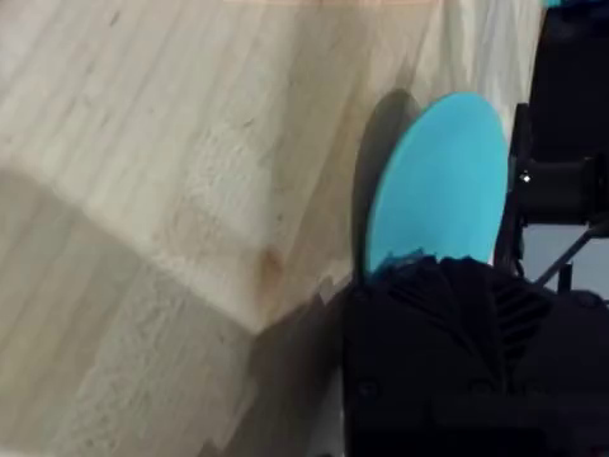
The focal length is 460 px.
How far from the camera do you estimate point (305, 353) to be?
0.150 m

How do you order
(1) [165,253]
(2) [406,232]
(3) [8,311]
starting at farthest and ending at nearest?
1. (2) [406,232]
2. (1) [165,253]
3. (3) [8,311]

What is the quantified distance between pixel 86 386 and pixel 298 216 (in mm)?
75

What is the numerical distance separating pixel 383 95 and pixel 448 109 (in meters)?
0.028

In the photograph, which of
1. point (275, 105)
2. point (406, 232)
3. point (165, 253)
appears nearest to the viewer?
point (165, 253)

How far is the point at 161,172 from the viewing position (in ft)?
0.326

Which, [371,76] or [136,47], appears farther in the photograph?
[371,76]

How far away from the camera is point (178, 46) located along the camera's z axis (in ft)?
0.333

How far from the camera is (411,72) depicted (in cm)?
21.9

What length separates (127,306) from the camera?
0.306 ft

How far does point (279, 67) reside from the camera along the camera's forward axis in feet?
0.433

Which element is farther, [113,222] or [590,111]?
[590,111]

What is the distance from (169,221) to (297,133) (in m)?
0.055

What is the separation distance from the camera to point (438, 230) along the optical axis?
0.191m

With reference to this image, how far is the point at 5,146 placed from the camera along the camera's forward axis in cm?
7.4

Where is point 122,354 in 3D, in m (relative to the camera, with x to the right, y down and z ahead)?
(-0.036, 0.025, 0.093)

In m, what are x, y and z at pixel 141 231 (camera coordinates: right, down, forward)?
(-0.033, 0.001, 0.096)

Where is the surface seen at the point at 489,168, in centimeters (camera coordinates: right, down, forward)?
(8.0, -2.6, 19.5)

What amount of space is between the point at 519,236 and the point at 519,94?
0.543ft

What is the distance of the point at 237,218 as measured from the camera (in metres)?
0.120

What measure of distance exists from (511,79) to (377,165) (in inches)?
14.09

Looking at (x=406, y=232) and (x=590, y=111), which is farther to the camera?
(x=590, y=111)

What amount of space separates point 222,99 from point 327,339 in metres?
0.089
